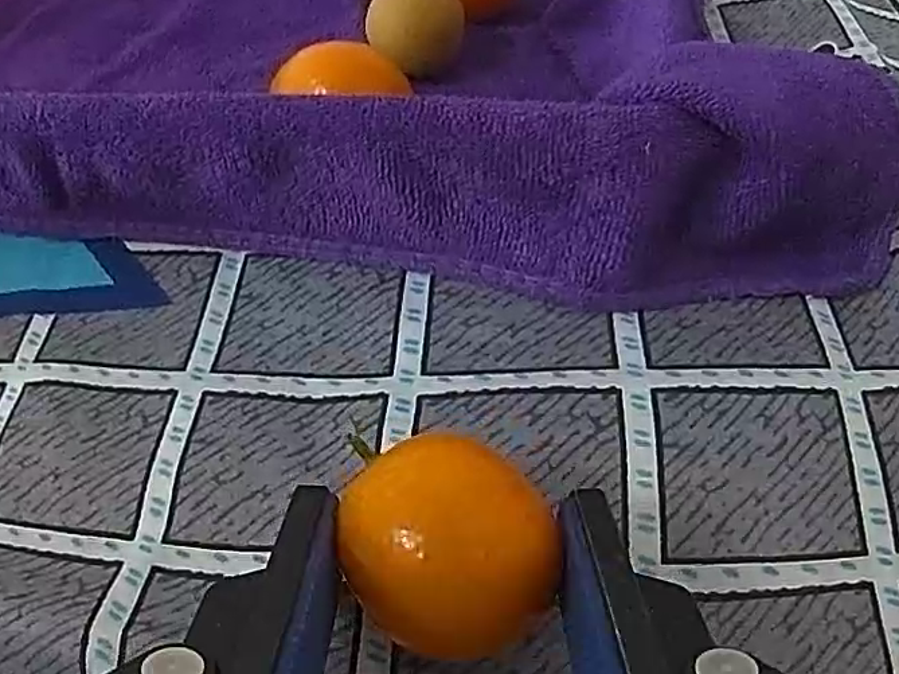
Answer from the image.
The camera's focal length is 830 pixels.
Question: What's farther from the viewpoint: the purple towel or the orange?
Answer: purple towel

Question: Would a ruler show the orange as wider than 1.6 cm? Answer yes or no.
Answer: yes

